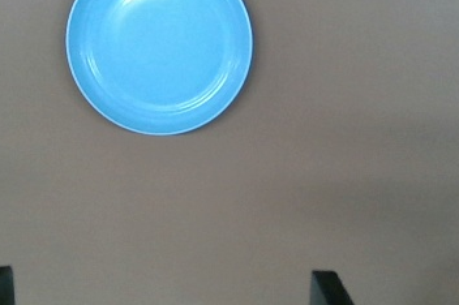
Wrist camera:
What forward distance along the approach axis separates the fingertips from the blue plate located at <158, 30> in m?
0.401 m
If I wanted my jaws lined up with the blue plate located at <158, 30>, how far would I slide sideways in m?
left 0.031 m
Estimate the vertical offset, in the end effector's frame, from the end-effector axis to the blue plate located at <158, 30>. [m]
up 0.088 m
